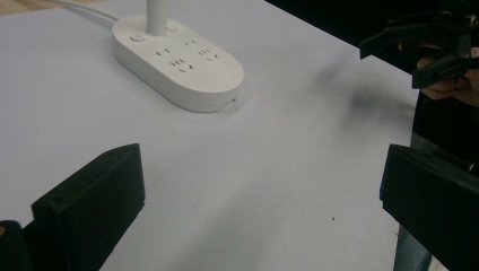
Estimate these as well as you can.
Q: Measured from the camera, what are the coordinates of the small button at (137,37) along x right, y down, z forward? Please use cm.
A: (-11.9, -11.4, 28.3)
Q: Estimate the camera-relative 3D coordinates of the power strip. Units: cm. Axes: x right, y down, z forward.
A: (-5.5, -7.2, 26.9)
